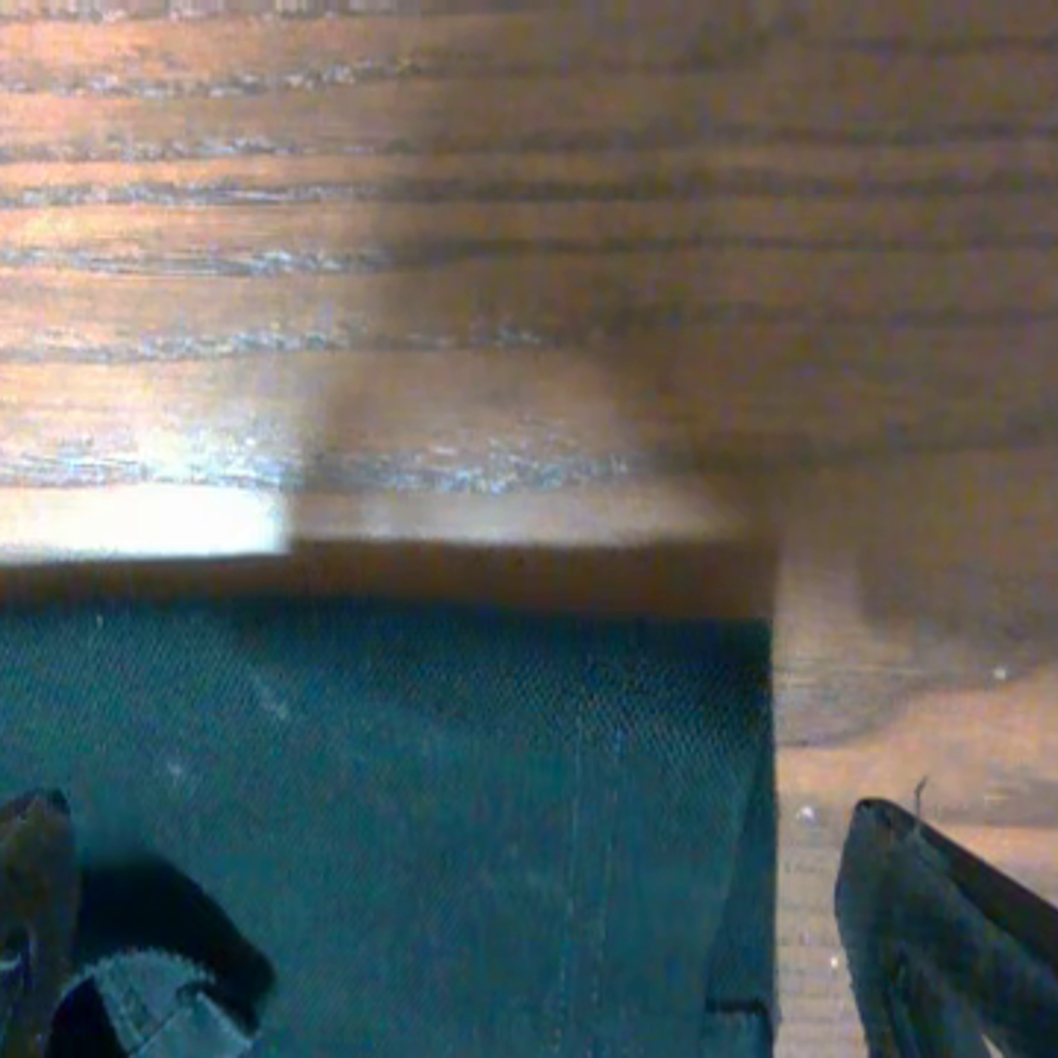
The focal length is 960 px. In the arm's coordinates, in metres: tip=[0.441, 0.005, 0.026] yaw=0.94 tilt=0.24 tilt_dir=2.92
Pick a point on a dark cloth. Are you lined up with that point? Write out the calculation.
Dark cloth: pixel (424, 806)
Going straight down, the gripper lands at: (480, 741)
Offset right in the image ~ -0.007 m
Offset up in the image ~ -0.010 m
Image right, in the arm's axes = (cos(yaw), sin(yaw)) = (cos(0.94), sin(0.94)) = (0.590, 0.808)
Image up, in the arm's axes = (-sin(yaw), cos(yaw)) = (-0.808, 0.590)
Move = offset right * image right + offset up * image up = -0.007 * (0.590, 0.808) + (-0.010) * (-0.808, 0.590) = (0.004, -0.012) m
Goal = tip + move = (0.441, 0.005) + (0.004, -0.012) = (0.445, -0.007) m
Length of the move = sqrt(0.004**2 + (-0.012)**2) = 0.013 m
Lined up (within 0.02 m)? 0.013 < 0.02, so yes
